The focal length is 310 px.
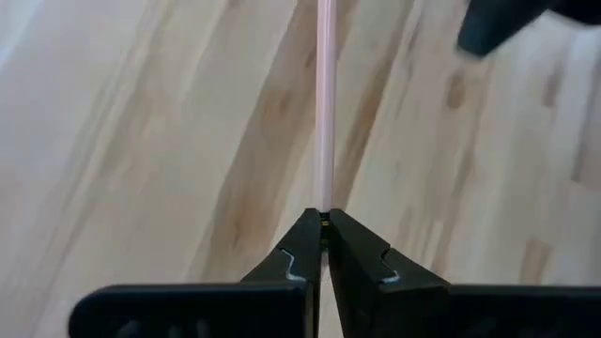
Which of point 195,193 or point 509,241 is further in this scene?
point 509,241

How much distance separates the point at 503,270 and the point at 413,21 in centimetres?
23.3

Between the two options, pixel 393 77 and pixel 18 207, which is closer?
pixel 18 207

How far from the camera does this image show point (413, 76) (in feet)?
0.826

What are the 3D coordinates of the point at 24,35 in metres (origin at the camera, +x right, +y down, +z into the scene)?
(-0.160, -0.079, 0.174)

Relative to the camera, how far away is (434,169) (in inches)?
9.98

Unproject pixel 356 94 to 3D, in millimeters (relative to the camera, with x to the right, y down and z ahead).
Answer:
(42, -60, 235)

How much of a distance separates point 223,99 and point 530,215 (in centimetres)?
29.2

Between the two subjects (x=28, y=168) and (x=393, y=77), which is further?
(x=393, y=77)

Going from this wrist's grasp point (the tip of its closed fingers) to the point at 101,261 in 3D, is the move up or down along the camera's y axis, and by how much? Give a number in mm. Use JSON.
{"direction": "down", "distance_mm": 35}

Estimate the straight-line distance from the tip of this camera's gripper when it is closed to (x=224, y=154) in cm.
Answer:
11.7

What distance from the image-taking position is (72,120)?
0.179 m

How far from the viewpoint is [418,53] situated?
0.834ft

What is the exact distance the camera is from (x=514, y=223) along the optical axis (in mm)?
276

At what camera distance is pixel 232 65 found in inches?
8.20

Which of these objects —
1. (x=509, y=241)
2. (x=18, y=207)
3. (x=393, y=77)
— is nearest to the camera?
(x=18, y=207)

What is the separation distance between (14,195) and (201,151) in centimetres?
10.3

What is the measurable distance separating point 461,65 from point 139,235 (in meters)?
0.287

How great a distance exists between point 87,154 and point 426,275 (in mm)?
197

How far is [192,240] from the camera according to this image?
0.640ft

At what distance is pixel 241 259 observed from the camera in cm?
20.4

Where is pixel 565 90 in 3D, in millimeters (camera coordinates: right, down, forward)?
(267, -82, 305)

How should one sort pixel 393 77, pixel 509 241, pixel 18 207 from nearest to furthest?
pixel 18 207 < pixel 393 77 < pixel 509 241

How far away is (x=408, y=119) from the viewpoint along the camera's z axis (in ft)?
0.815

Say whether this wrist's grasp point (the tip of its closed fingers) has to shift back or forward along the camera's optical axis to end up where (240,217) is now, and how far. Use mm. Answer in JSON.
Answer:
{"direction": "forward", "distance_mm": 95}

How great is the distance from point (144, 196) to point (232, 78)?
96mm

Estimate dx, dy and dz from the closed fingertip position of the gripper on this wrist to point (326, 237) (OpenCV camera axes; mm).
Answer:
(-3, 1, -18)
